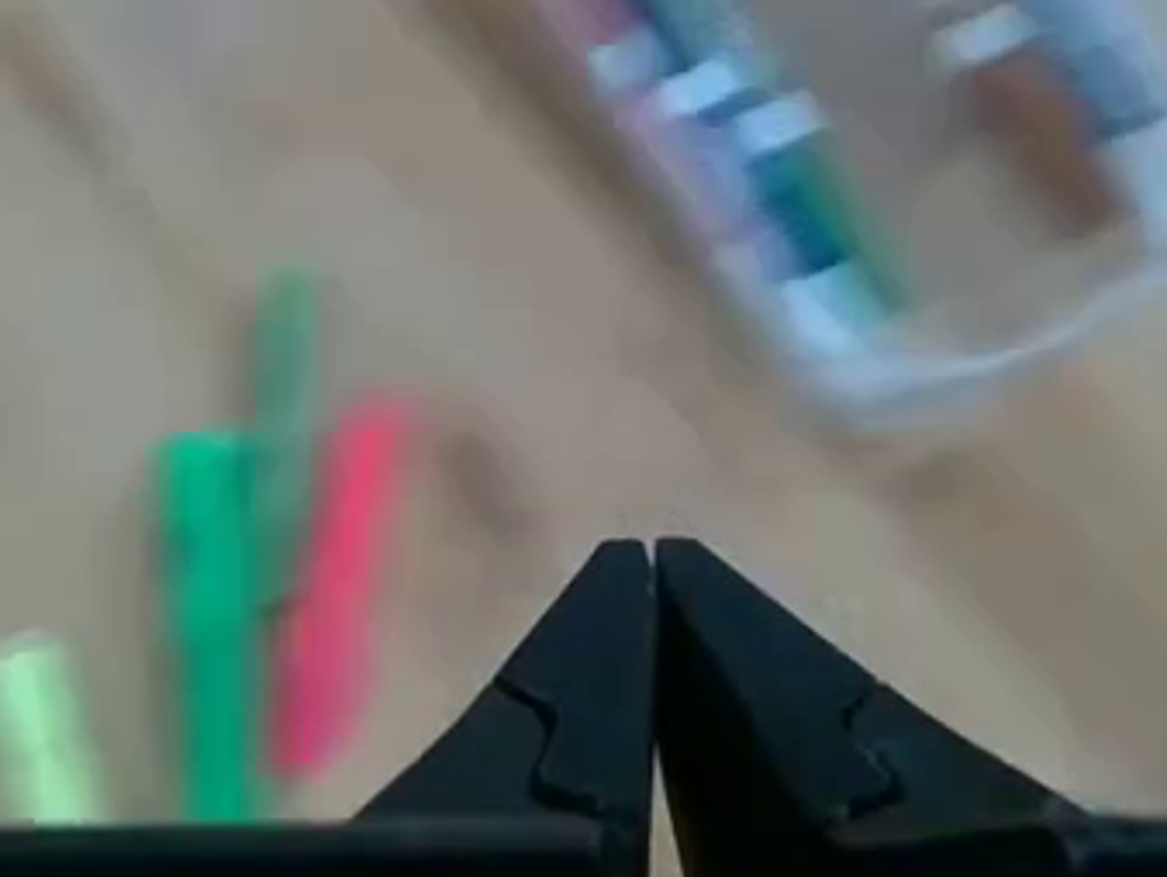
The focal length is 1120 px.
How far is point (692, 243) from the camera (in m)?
0.272
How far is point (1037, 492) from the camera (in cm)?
24.5
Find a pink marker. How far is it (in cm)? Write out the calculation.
Position in the image: (329, 616)
Edges: (308, 771), (364, 402)
Apparent size = √((364 - 308)² + (771 - 402)²) = 373 px
Actual size ≈ 8.6 cm
Depth = focal length × actual size / apparent size = 1120 × 8.6 / 373 = 25.8 cm
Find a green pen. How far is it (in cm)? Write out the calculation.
Position in the image: (212, 616)
Edges: (160, 627), (264, 625)
Apparent size = √((264 - 160)² + (627 - 625)²) = 104 px
Actual size ≈ 2.4 cm
Depth = focal length × actual size / apparent size = 1120 × 2.4 / 104 = 25.8 cm
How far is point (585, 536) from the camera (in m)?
0.257
